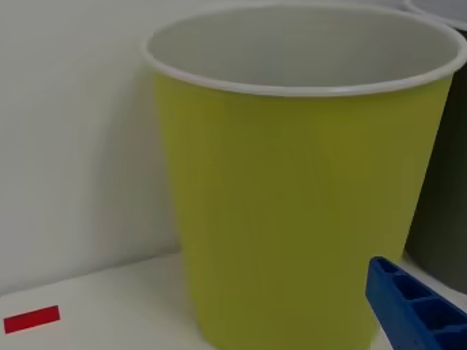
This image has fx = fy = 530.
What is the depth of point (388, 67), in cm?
41.1
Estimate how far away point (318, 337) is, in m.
0.365
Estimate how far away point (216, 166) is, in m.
0.313
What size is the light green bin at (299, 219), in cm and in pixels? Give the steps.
Physical size ≈ 28.5 cm
Edge pixels: (210, 341), (323, 5)
Apparent size = √((323 − 210)² + (341 − 5)²) = 354 px
